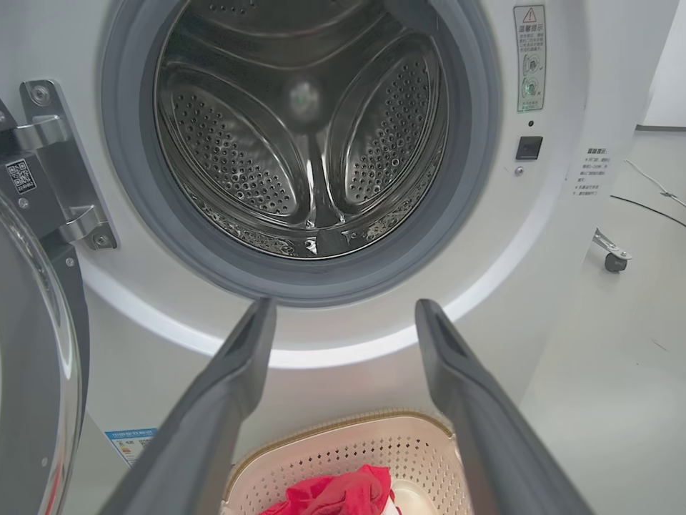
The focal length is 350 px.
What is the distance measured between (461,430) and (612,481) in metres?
0.645

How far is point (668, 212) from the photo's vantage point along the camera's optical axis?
135.3 cm

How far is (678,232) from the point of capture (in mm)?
1191

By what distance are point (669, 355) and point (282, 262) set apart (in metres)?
0.848

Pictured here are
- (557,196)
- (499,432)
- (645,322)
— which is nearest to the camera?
(499,432)

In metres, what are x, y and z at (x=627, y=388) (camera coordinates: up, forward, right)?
(-0.249, 0.651, 0.541)

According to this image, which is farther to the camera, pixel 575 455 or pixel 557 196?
pixel 575 455

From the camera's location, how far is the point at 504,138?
0.316 meters

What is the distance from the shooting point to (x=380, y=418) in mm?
449

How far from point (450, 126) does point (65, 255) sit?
334mm

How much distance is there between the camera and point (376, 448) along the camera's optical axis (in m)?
0.464

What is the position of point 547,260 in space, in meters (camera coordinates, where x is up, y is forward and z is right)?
(-0.003, 0.373, 0.218)

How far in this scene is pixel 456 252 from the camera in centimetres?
37.8

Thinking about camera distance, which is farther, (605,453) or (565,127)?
(605,453)

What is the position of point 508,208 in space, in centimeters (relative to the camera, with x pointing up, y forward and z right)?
(4.9, 35.4, 16.8)

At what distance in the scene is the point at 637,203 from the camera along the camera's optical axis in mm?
1403

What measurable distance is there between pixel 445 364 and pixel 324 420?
43.8 cm

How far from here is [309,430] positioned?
0.431 meters

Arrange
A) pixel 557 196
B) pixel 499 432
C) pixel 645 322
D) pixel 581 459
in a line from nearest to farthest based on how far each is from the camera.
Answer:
1. pixel 499 432
2. pixel 557 196
3. pixel 581 459
4. pixel 645 322

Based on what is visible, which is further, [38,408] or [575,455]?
[575,455]

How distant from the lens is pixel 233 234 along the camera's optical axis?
14.70 inches

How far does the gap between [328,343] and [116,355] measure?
228 mm

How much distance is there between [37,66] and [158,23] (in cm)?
9.2
